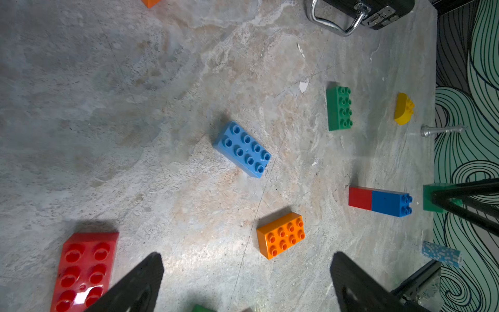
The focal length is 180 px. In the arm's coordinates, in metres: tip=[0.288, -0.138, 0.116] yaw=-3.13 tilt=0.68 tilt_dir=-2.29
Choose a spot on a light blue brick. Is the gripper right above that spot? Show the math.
Light blue brick: at (242, 149)
Spot straight below the gripper: (198, 210)
Error right in the picture ≈ 0.041 m
Error up in the picture ≈ 0.062 m
Picture right, in the arm's axes = (cos(yaw), sin(yaw)) = (cos(-3.13), sin(-3.13)) = (-1.000, -0.012)
Picture up, in the arm's axes = (-sin(yaw), cos(yaw)) = (0.012, -1.000)
Move = error right × picture right + error up × picture up = 0.041 × (-1.000, -0.012) + 0.062 × (0.012, -1.000) = (-0.040, -0.062) m
New position = tip + move = (0.288, -0.138) + (-0.040, -0.062) = (0.248, -0.200) m
Length of the move = √((-0.040)² + (-0.062)²) = 0.074 m
Lined up (within 0.02 m)? 0.074 ≥ 0.02, so no
